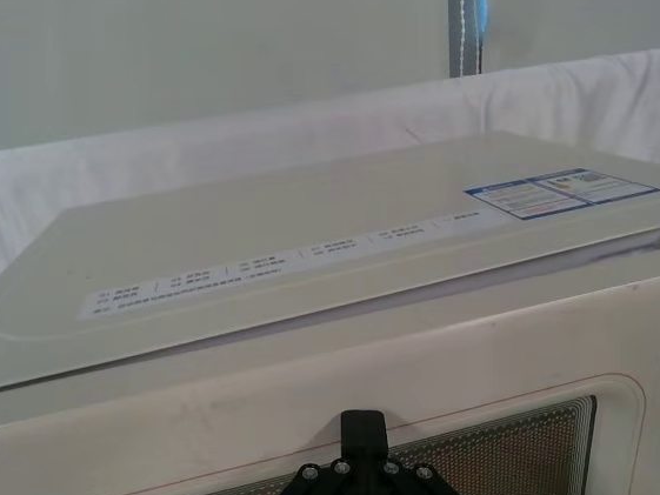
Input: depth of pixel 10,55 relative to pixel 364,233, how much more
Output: about 377 millimeters
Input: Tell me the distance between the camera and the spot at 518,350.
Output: about 181 millimeters
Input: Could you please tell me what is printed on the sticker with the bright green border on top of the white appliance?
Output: The sticker's border is actually blue rather than green, and its print is too blurry to read.
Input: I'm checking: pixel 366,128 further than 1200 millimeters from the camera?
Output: no
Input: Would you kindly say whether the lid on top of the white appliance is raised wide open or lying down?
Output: The lid is lying down over the top of the appliance.
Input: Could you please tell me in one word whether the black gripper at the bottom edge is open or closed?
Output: Closed
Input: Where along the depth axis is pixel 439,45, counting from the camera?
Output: about 721 millimeters
